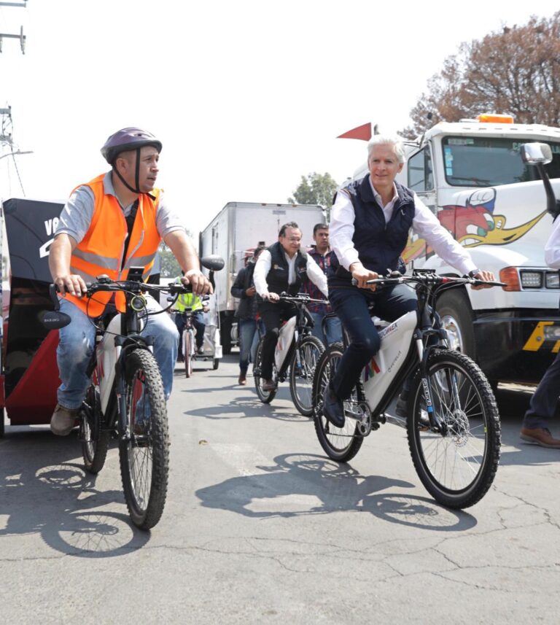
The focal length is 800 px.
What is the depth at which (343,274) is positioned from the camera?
495 cm

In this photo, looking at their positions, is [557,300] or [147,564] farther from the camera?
[557,300]

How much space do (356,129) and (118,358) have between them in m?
8.65

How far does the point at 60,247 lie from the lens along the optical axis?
413 centimetres

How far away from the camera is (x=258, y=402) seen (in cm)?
896

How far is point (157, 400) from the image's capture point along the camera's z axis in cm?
357

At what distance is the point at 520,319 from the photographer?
22.8 ft

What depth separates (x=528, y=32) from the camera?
2367 centimetres

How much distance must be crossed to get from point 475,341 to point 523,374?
538mm

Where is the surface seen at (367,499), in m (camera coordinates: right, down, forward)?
(0.48, 1.02, 4.34)

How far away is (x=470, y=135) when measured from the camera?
29.7 feet

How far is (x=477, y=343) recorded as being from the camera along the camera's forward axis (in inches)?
287

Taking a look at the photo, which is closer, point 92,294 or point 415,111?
point 92,294

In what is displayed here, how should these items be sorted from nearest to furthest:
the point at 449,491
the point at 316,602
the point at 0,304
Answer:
1. the point at 316,602
2. the point at 449,491
3. the point at 0,304

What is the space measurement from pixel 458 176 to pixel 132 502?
6.27m

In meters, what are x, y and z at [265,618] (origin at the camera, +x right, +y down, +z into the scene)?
(-0.05, 1.04, 2.72)

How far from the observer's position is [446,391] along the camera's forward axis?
4.21m

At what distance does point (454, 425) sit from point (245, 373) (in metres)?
6.92

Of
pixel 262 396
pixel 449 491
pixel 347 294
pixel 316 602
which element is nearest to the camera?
pixel 316 602

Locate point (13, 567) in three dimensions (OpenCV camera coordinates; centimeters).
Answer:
(-108, 103, 325)

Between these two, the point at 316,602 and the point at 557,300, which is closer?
the point at 316,602

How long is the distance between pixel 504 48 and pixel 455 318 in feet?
62.1

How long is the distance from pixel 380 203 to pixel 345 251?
1.71ft
